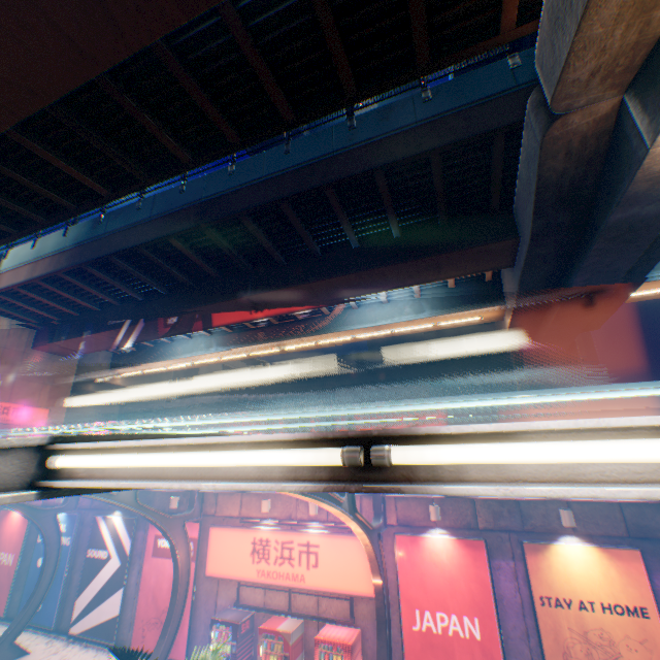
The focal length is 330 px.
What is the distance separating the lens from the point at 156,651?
33.8 ft

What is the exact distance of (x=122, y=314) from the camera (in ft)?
60.3

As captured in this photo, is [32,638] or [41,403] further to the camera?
[41,403]

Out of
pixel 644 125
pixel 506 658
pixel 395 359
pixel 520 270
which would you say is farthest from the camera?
pixel 395 359

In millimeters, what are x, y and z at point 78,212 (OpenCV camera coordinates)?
(-9173, -4276, 12055)

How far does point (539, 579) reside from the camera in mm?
8844

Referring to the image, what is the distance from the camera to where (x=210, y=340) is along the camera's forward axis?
22.5 metres

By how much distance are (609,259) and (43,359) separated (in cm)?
2948

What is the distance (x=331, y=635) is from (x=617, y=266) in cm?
1425

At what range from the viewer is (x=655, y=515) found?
27.9ft

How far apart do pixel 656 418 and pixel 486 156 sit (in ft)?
38.0

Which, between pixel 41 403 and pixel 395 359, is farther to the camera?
pixel 395 359

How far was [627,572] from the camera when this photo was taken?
827 cm

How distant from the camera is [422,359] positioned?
3272 cm

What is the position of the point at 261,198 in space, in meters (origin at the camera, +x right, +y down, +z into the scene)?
(-2.49, -4.77, 11.96)

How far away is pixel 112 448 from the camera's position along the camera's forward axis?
220cm

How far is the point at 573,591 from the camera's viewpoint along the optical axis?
336 inches

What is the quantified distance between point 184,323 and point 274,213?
29.5 ft

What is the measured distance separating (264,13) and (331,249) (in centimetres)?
822

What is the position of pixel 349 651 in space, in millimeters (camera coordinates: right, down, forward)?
(528, 8898, 9141)

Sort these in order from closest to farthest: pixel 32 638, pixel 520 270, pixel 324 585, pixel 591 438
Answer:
pixel 591 438
pixel 324 585
pixel 520 270
pixel 32 638

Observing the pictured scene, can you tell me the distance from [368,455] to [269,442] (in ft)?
1.81

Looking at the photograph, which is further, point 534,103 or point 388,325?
point 388,325
